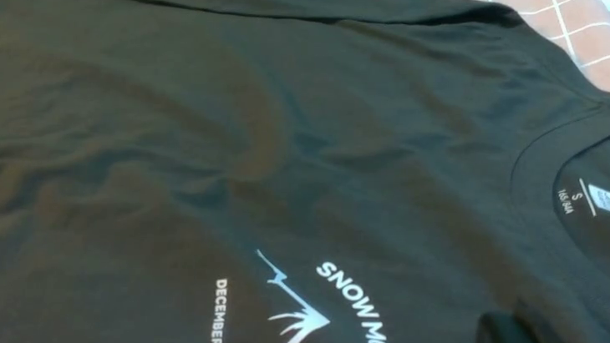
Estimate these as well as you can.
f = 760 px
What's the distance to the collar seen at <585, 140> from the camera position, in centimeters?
47.0 centimeters
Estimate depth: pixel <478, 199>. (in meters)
0.407 meters
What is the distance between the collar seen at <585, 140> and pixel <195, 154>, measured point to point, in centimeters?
24.1 centimeters
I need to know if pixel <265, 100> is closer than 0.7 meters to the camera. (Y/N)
Y
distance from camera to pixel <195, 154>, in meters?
0.403 meters
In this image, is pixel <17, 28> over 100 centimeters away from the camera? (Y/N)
N
